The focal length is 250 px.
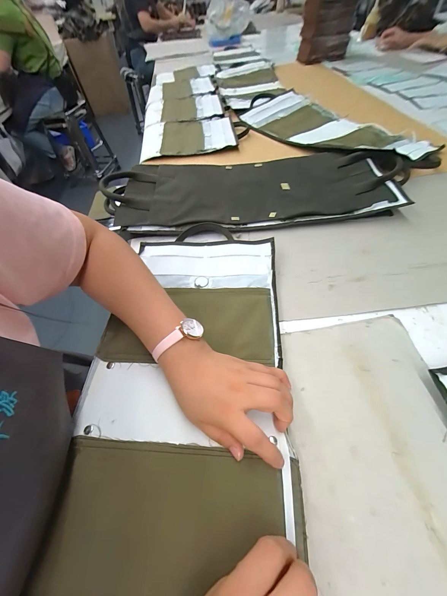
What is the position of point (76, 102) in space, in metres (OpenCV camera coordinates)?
(-1.221, -1.623, 2.069)

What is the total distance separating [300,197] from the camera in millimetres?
504

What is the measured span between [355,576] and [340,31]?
5.741 feet

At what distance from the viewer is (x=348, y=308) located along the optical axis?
1.174 feet

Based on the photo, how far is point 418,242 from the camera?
1.381 ft

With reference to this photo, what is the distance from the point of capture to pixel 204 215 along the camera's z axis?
487 mm

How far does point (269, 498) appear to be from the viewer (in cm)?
23.4

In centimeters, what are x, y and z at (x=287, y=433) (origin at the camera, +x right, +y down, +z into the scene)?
(6.7, 14.2, 26.0)

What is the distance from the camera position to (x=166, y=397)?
288mm

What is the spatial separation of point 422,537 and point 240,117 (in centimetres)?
96.7

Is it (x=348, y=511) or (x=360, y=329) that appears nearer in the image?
(x=348, y=511)

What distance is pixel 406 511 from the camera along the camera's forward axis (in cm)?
22.5

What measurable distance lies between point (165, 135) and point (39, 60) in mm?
1730

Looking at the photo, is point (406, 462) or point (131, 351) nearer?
point (406, 462)

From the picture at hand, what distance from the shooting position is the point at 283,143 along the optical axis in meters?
0.694

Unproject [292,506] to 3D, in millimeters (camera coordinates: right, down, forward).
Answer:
(63, 191, 228)

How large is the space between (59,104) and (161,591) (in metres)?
2.617

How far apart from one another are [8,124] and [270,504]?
2822mm

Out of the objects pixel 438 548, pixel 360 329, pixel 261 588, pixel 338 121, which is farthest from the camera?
pixel 338 121

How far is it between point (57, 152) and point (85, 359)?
2434mm

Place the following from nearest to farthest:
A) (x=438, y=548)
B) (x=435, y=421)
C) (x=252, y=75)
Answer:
(x=438, y=548) < (x=435, y=421) < (x=252, y=75)

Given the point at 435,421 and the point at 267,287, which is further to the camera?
the point at 267,287

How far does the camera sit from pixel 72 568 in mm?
209
